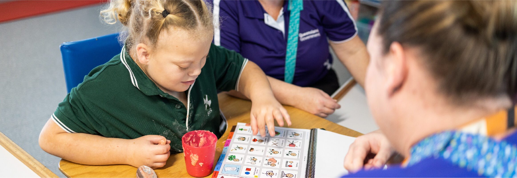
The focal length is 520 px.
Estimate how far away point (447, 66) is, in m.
0.72
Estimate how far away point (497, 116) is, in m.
0.74
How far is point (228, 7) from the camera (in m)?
1.56
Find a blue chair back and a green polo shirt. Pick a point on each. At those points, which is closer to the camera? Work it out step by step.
Blue chair back: pixel (87, 56), depth ≈ 130.6 cm
Green polo shirt: pixel (146, 103), depth ≈ 117.6 cm
Depths: 117.6 < 130.6
Closer: green polo shirt
